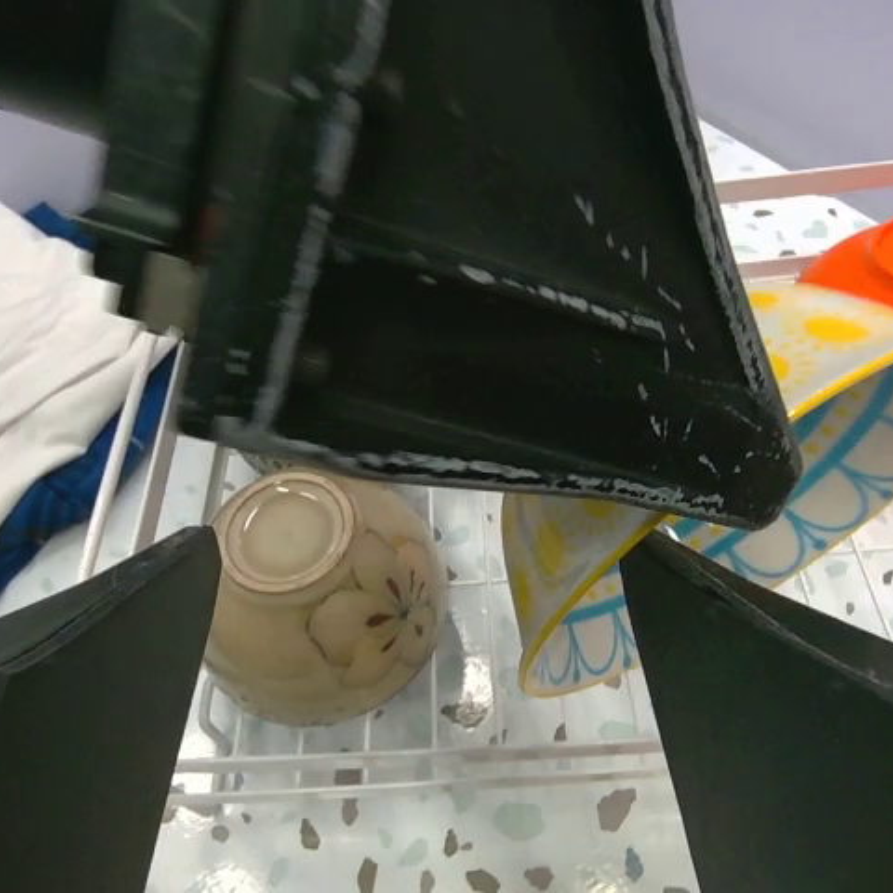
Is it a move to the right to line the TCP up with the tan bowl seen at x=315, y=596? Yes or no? no
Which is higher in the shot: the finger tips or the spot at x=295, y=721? In the shot, the finger tips appear higher than the spot at x=295, y=721.
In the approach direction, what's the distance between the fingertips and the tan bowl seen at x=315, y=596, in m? Close to 0.048 m.
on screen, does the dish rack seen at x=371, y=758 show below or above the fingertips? In the picture, the dish rack seen at x=371, y=758 is below the fingertips.
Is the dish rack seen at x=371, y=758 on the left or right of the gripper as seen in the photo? The answer is left.
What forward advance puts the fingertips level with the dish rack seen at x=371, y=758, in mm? Approximately 22 mm.
